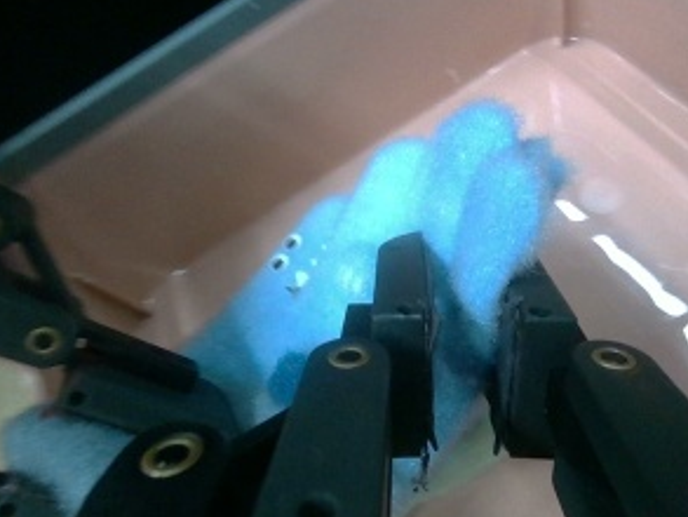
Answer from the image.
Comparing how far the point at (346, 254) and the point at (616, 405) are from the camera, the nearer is the point at (616, 405).
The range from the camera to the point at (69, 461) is 8.7 centimeters.
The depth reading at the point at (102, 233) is 21.2 centimeters.
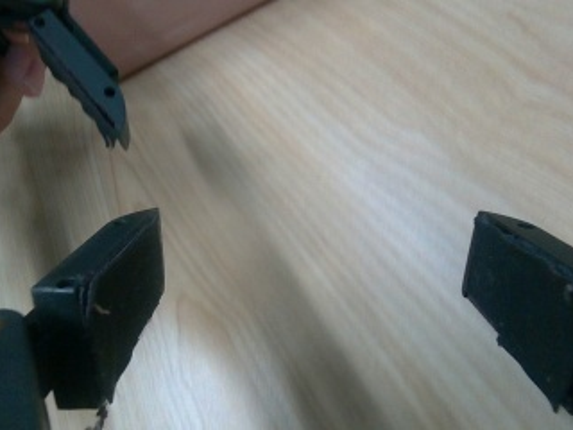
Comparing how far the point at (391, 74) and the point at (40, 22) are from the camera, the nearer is the point at (40, 22).
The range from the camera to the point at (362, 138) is 18.9 centimeters.
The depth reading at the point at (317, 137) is 19.5 centimeters.
